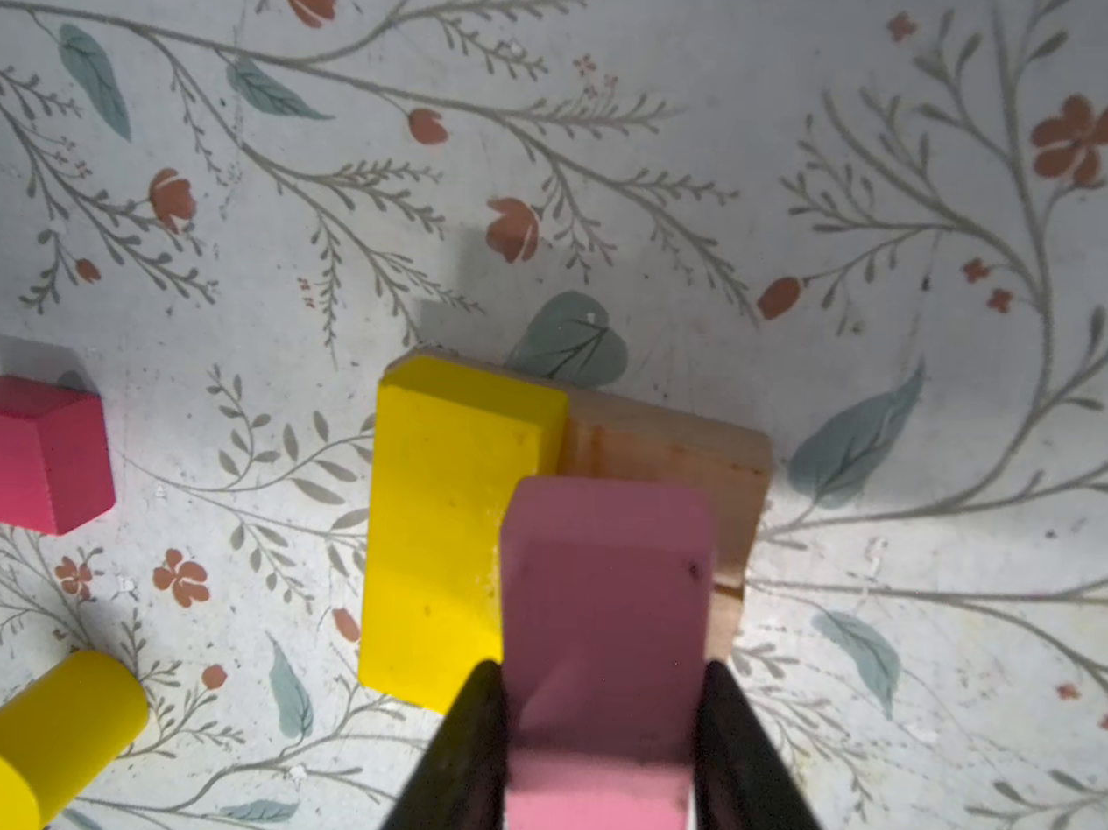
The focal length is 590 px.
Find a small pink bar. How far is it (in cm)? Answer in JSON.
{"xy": [607, 547], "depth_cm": 7.7}
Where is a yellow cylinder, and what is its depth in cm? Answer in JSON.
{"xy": [17, 770], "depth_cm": 14.2}
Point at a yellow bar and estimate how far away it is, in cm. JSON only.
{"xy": [467, 426], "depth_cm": 9.6}
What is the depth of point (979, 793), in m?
0.129
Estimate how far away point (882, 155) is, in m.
0.101
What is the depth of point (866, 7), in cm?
9.6
